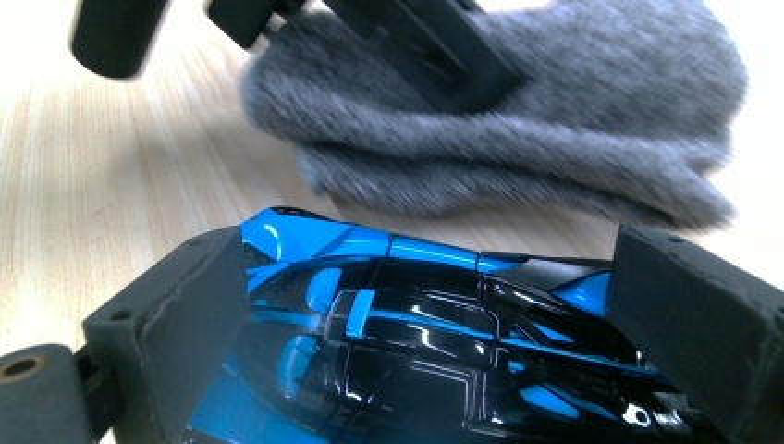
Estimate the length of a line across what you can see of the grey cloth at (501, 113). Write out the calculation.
Actual span ~ 14.2 cm
Edge pixels: (248, 113), (733, 113)
Span in the image = 733 - 248 = 485 px
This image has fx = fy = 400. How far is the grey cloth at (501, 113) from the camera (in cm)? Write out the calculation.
Depth = focal length * actual span / span in the image = 400 * 14.2 / 485 = 11.7 cm
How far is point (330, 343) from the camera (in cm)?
8.9
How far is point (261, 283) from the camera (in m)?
0.103
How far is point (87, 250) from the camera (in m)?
0.141
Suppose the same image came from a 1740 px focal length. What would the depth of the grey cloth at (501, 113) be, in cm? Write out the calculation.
Depth = focal length * actual span / span in the image = 1740 * 14.2 / 485 = 50.9 cm
